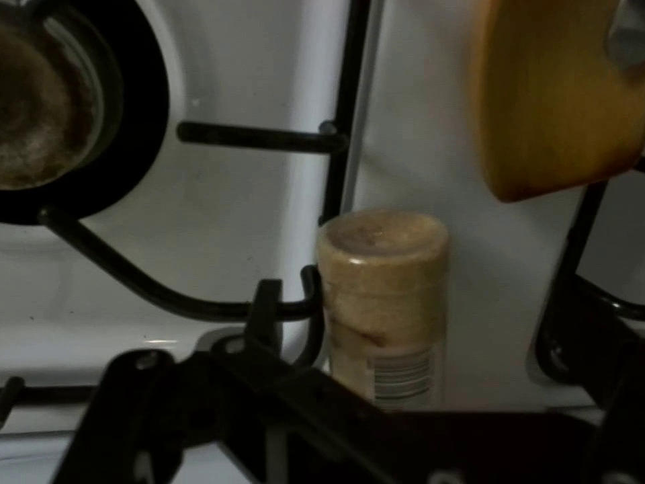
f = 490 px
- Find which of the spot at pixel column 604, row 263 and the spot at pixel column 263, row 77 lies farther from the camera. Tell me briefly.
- The spot at pixel column 604, row 263 is further.
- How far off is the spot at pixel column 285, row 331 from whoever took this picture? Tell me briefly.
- About 8.3 inches from the camera.
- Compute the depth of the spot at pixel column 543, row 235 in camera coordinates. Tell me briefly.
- I'd estimate 8.1 inches.
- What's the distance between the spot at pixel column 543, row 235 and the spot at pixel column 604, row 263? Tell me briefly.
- They're about 2.6 inches apart.
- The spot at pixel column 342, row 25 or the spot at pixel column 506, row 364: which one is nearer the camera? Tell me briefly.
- Going with the spot at pixel column 342, row 25.
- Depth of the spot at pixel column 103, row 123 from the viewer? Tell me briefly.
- The depth is 6.7 inches.
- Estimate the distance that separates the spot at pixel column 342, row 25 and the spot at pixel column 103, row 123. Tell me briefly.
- Somewhere around 3.5 inches.
